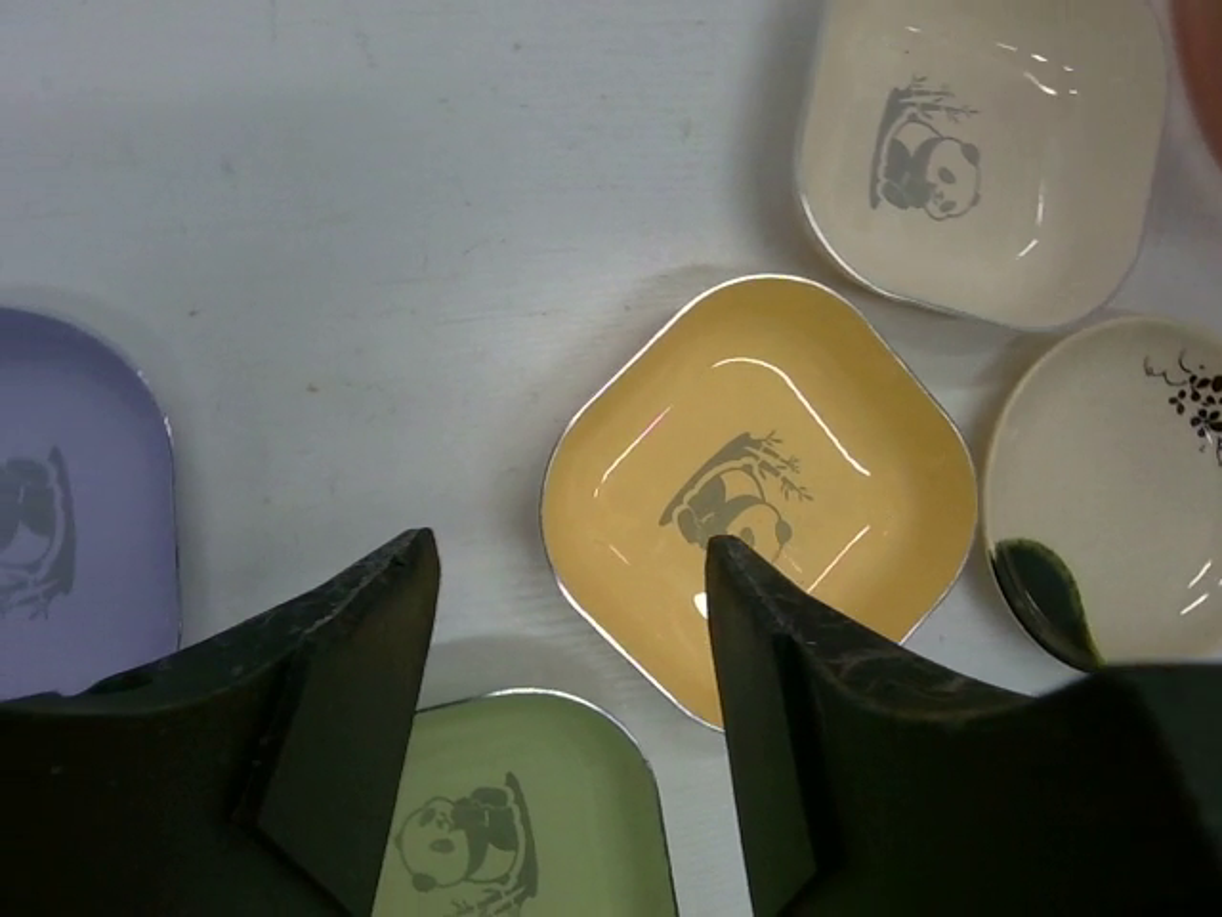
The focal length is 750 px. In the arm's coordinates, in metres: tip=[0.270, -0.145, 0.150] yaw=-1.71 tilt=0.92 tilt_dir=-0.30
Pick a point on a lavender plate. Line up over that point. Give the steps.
Lavender plate: pixel (86, 457)
Spot straight below the gripper: (509, 515)
Gap right in the picture ≈ -0.143 m
Gap up in the picture ≈ 0.020 m
Picture right, in the arm's axes = (cos(yaw), sin(yaw)) = (cos(-1.71), sin(-1.71)) = (-0.139, -0.990)
Picture up, in the arm's axes = (-sin(yaw), cos(yaw)) = (0.990, -0.139)
Move = gap right · picture right + gap up · picture up = -0.143 · (-0.139, -0.990) + 0.020 · (0.990, -0.139) = (0.040, 0.139) m
Target = tip + move = (0.270, -0.145) + (0.040, 0.139) = (0.310, -0.006) m
Distance to move = √(0.040² + 0.139²) = 0.145 m
Lined up before moving (within 0.02 m)? 0.145 ≥ 0.02, so no
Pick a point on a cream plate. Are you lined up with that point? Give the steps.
Cream plate: pixel (978, 144)
Spot straight below the gripper: (509, 515)
Gap right in the picture ≈ 0.190 m
Gap up in the picture ≈ 0.152 m
Picture right, in the arm's axes = (cos(yaw), sin(yaw)) = (cos(-1.71), sin(-1.71)) = (-0.139, -0.990)
Picture up, in the arm's axes = (-sin(yaw), cos(yaw)) = (0.990, -0.139)
Move = gap right · picture right + gap up · picture up = 0.190 · (-0.139, -0.990) + 0.152 · (0.990, -0.139) = (0.124, -0.209) m
Target = tip + move = (0.270, -0.145) + (0.124, -0.209) = (0.394, -0.354) m
Distance to move = √(0.124² + (-0.209)²) = 0.243 m
Lined up (within 0.02 m)? 0.243 ≥ 0.02, so no
